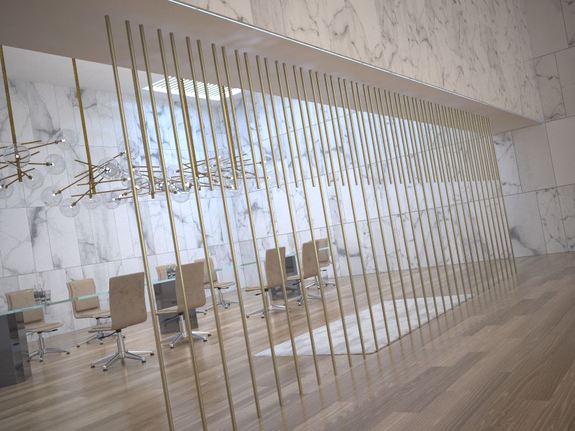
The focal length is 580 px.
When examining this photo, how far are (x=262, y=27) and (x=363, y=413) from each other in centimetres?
254

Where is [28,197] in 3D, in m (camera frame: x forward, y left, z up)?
(10.87, 4.94, 0.34)

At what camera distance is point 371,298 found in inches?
343

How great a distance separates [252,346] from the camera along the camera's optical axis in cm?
623

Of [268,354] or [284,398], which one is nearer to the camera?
[284,398]

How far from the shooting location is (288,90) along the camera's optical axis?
4.49 meters

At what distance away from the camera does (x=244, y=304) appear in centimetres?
1095

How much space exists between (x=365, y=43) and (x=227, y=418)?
3349mm

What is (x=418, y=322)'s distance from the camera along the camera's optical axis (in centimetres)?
595

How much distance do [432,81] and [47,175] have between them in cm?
803

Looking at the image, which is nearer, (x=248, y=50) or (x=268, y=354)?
(x=248, y=50)

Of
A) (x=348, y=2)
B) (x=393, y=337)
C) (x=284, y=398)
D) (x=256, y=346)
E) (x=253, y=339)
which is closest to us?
(x=284, y=398)

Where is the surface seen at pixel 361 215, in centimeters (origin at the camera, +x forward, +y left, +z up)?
(1349, -173, -1)

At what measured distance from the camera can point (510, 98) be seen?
918cm

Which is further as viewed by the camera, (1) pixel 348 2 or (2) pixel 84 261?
(2) pixel 84 261

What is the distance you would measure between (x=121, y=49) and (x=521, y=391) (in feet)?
10.7

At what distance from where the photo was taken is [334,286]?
11.7 m

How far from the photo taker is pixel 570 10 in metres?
10.8

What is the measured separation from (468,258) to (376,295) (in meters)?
3.86

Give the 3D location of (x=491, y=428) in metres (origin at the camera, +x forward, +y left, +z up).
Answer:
(2.86, -1.01, -1.05)

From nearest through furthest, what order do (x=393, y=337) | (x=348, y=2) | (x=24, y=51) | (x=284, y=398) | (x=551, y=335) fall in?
(x=284, y=398)
(x=551, y=335)
(x=348, y=2)
(x=393, y=337)
(x=24, y=51)

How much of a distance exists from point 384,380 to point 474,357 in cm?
74

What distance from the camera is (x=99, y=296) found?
38.7 ft
